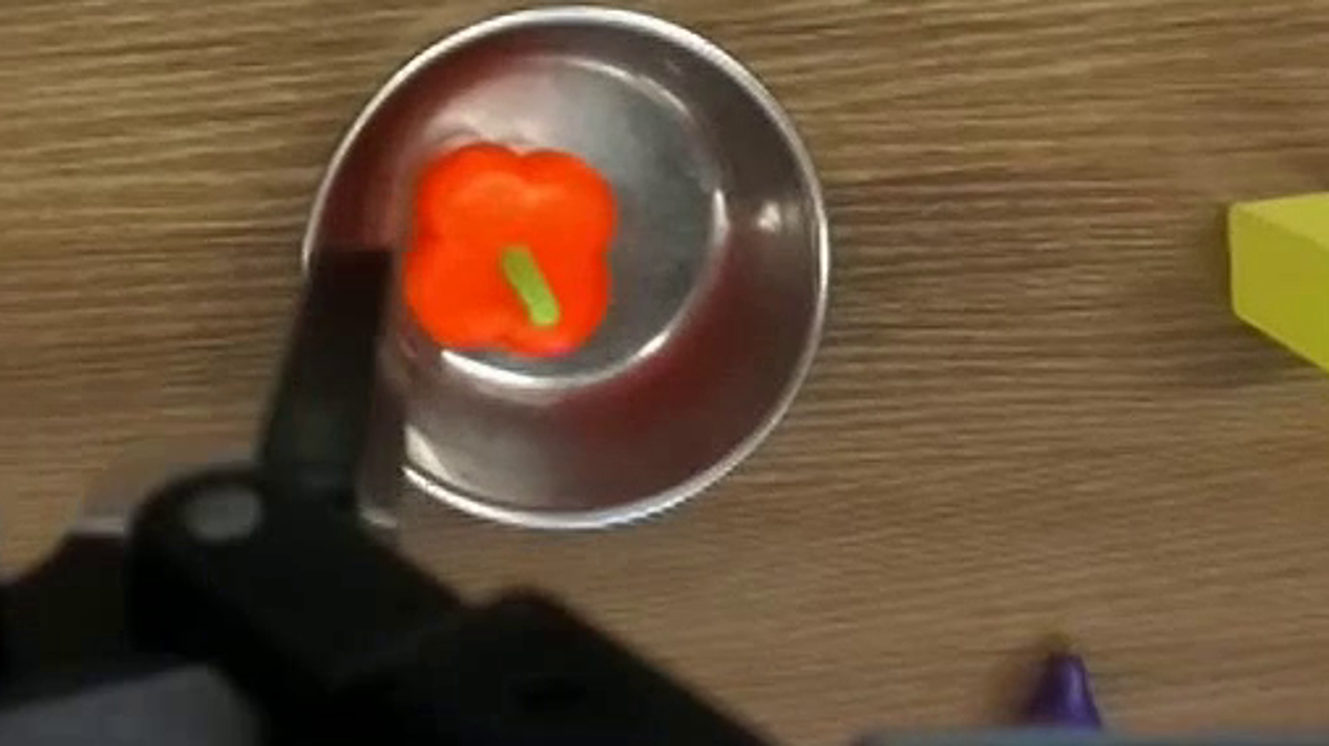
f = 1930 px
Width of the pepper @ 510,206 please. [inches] Probably around 1.8 in.
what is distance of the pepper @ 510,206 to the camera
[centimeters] Maybe 44.6 cm.
